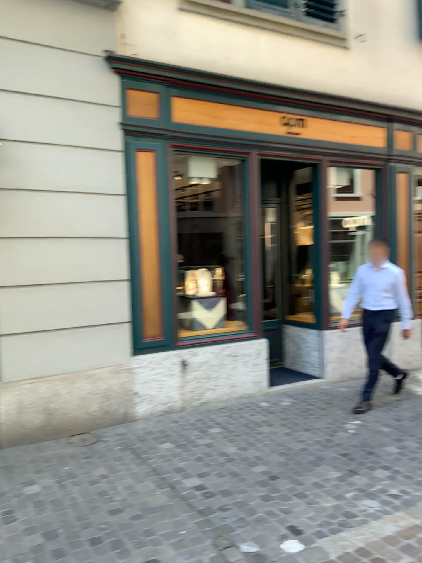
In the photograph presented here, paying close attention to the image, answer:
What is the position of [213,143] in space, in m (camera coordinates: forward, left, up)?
(4.93, -0.01, 1.44)

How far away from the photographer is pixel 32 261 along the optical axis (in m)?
4.03

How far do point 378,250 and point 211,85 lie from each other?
2427 mm

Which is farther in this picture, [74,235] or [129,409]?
[129,409]

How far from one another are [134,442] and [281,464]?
1.27m

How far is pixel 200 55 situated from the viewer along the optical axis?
15.9 feet

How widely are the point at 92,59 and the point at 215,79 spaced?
1.25 metres

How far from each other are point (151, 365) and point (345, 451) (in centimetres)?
196

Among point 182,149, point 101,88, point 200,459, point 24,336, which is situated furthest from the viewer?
point 182,149

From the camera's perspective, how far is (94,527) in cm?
278

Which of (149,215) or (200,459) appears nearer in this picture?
(200,459)

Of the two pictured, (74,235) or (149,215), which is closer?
(74,235)

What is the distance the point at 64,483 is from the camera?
3301mm

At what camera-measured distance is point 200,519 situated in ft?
9.36

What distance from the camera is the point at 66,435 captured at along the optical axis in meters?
4.17

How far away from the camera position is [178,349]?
15.9 feet

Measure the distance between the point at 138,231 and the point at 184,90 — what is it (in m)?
1.51

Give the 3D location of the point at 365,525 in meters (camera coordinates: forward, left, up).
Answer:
(2.76, -0.90, -1.44)

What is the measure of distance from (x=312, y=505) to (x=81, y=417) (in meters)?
2.23

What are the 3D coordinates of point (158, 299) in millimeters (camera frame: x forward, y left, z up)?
(4688, 534, -192)

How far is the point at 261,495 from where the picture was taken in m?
3.12

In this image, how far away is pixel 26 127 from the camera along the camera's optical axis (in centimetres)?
397

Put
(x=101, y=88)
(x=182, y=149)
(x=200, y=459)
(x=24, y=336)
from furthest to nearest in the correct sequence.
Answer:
(x=182, y=149), (x=101, y=88), (x=24, y=336), (x=200, y=459)
